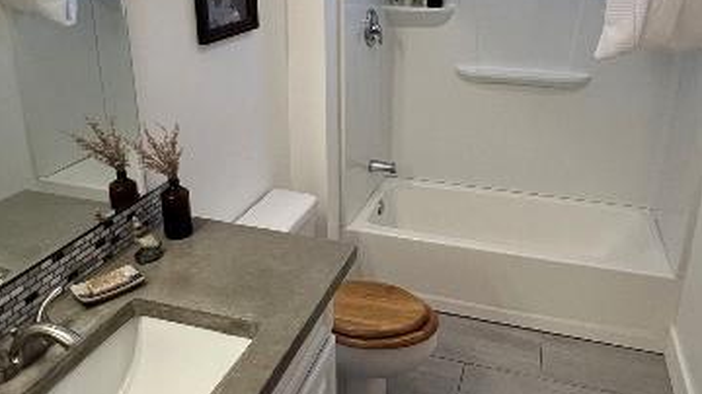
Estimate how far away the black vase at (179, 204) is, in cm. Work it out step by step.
Endpoints: (173, 176), (179, 241)
Real size ≈ 17.9 cm
Size in the image = √((179 - 173)² + (241 - 176)²) = 65 px
Focal length ≈ 600 px
Depth = focal length × real size / size in the image = 600 × 17.9 / 65 = 165.2 cm
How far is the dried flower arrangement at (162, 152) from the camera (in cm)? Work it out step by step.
Endpoints: (163, 125), (164, 181)
Real size ≈ 15.4 cm
Size in the image = √((164 - 163)² + (181 - 125)²) = 56 px
Depth = focal length × real size / size in the image = 600 × 15.4 / 56 = 165.0 cm
